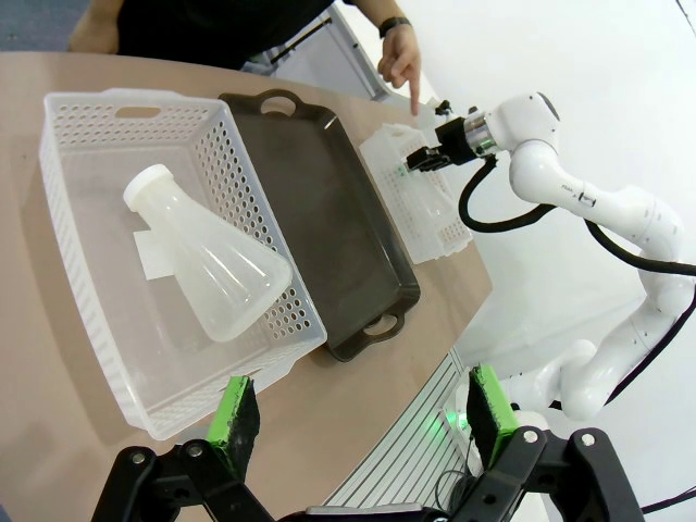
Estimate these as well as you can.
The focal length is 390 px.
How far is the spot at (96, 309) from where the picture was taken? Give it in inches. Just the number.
9.2
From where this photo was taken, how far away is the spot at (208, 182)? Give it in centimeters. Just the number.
42.6
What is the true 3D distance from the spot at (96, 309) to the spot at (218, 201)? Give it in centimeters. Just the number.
22.4
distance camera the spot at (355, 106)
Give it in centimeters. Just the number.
84.5
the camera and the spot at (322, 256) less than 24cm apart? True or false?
false
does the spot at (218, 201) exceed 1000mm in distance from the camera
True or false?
false
